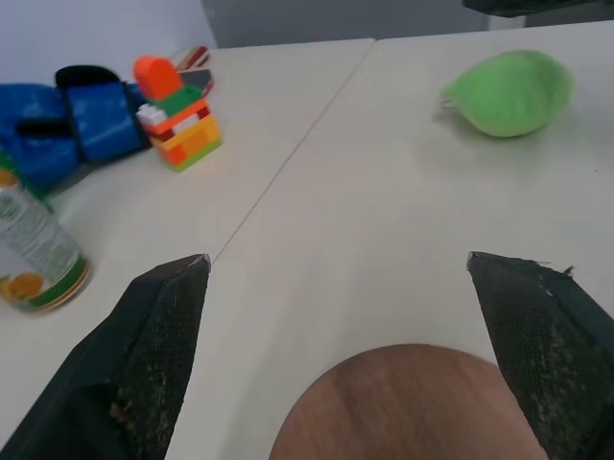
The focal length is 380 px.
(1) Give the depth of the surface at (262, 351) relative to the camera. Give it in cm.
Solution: 22.8
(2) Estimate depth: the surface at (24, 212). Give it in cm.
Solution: 25.4
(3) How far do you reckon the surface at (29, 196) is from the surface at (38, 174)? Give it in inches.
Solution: 6.3
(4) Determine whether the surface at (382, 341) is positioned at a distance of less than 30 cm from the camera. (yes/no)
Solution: Yes.
